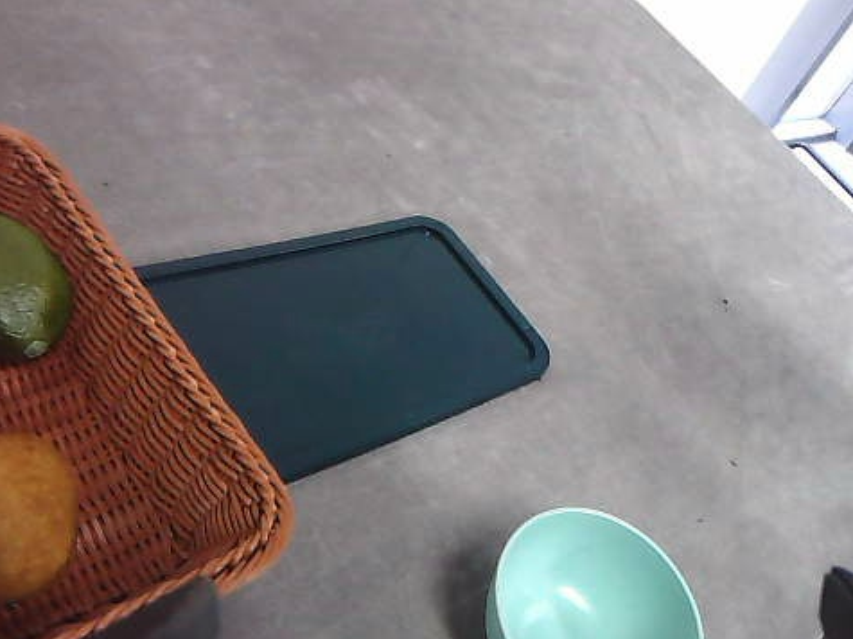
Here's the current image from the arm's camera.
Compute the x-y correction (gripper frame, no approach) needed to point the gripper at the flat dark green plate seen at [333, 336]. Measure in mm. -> Move the gripper 123 millimetres to the left and 74 millimetres down.
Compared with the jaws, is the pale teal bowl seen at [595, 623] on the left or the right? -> Right, that's it.
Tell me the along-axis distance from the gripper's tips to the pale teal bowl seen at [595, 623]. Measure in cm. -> Still 28.4 centimetres.
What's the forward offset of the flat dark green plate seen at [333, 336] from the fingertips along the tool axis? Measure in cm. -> It's 39.8 centimetres.
